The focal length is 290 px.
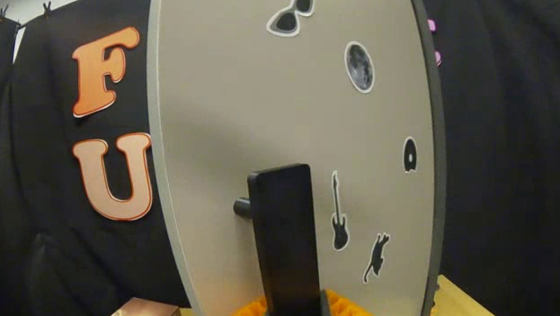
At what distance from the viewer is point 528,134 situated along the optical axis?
0.783m

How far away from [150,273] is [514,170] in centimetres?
131.2

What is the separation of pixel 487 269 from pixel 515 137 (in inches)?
23.01

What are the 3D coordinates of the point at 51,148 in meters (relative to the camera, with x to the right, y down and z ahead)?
(-0.786, -0.052, 0.788)

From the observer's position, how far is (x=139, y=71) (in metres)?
0.793

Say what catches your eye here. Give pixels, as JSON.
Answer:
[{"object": "shoe cabinet door", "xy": [259, 107]}]

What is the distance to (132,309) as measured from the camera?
0.607 meters

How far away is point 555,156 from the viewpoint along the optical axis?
0.689 m

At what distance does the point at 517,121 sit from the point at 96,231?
59.52 inches

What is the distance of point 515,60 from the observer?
0.794m

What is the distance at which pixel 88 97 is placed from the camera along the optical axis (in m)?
0.794

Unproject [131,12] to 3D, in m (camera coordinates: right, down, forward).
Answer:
(-0.528, -0.589, 0.819)

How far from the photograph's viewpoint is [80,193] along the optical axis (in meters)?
0.783

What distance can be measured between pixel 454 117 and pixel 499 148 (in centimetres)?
22.1

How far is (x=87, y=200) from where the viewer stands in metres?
0.782
